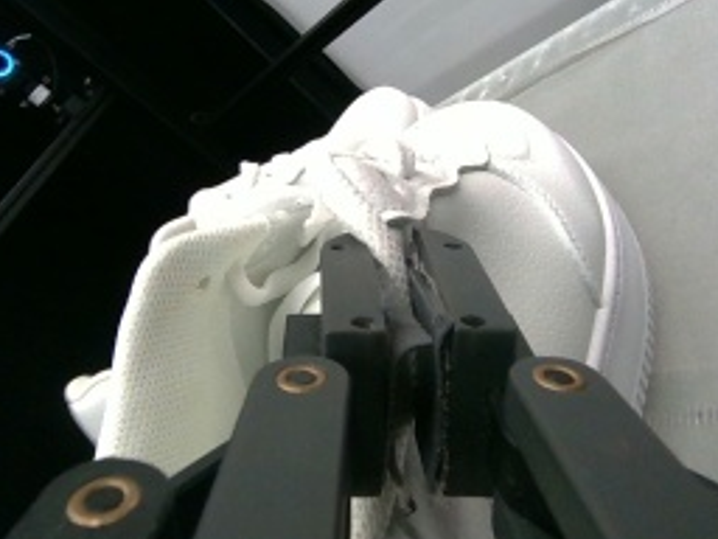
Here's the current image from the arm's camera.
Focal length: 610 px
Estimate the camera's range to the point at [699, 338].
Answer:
The camera is 17.7 cm from the point at [699, 338].
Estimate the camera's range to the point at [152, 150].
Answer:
The camera is 138.5 cm from the point at [152, 150].
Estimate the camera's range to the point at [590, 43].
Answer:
The camera is 31.0 cm from the point at [590, 43].
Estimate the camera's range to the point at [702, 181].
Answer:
The camera is 21.2 cm from the point at [702, 181].
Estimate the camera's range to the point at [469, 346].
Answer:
The camera is 7.8 cm from the point at [469, 346].
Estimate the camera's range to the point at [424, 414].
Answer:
The camera is 8.8 cm from the point at [424, 414].
